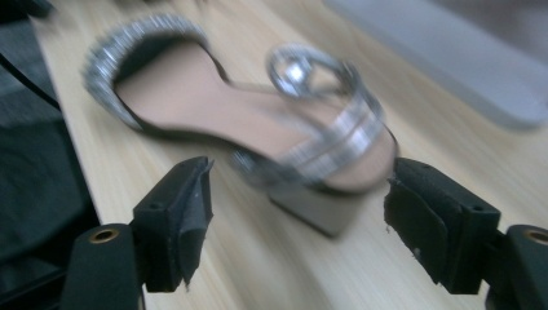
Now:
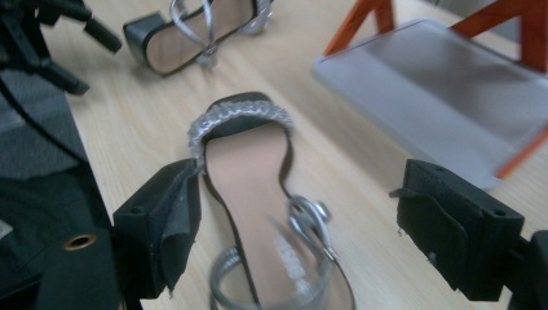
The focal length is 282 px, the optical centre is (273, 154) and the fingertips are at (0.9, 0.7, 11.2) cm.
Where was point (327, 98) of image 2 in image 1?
[341, 27]
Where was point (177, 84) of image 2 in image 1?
[164, 10]
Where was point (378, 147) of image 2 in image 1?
[402, 80]
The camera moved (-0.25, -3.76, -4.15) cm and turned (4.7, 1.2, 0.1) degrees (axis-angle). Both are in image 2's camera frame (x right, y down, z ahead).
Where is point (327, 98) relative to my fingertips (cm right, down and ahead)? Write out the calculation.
In image 1: (341, 27)
Lens distortion: small
Without the rotation = (341, 27) rotated by (-4.7, -1.2, -0.1) degrees = (332, 54)
Shift in y = 54 - 98 = -44 px
Pixels from centre = 54 - 154 = -100 px
Depth = (focal length * move down - pixels from centre * move ahead) / shift = (282 * (-3.76) - (-100) * (-4.15)) / (-44) = (-1060.32 - 415) / (-44) = -1475.32 / (-44) = 33.5 cm
Right of the camera = (x - centre x) * depth / focal length = (327 - 273) * 33.5 / 282 = 6.4 cm
Down from the camera = (y - centre y) * depth / focal length = (98 - 154) * 33.5 / 282 = -6.7 cm
From the fingertips = (right, down, depth) - fingertips = (6.4, -6.7, 33.5) - (0.9, 0.7, 11.2) = (5.5, -7.4, 22.3) cm
If I closed now, would that point be between the fingertips? no
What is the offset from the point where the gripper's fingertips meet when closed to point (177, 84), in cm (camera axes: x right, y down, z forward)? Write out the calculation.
In image 1: (164, 10)
Lens distortion: small
Without the rotation = (164, 10) rotated by (-4.7, -1.2, -0.1) degrees = (161, 37)
Shift in y = 37 - 84 = -47 px
Pixels from centre = 37 - 154 = -117 px
Depth = (focal length * move down - pixels from centre * move ahead) / shift = (282 * (-3.76) - (-117) * (-4.15)) / (-47) = (-1060.32 - 485.55) / (-47) = -1545.87 / (-47) = 32.9 cm
Right of the camera = (x - centre x) * depth / focal length = (177 - 273) * 32.9 / 282 = -11.2 cm
Down from the camera = (y - centre y) * depth / focal length = (84 - 154) * 32.9 / 282 = -8.2 cm
From the fingertips = (right, down, depth) - fingertips = (-11.2, -8.2, 32.9) - (0.9, 0.7, 11.2) = (-12.1, -8.9, 21.7) cm
If I closed now, would that point be between the fingertips? no
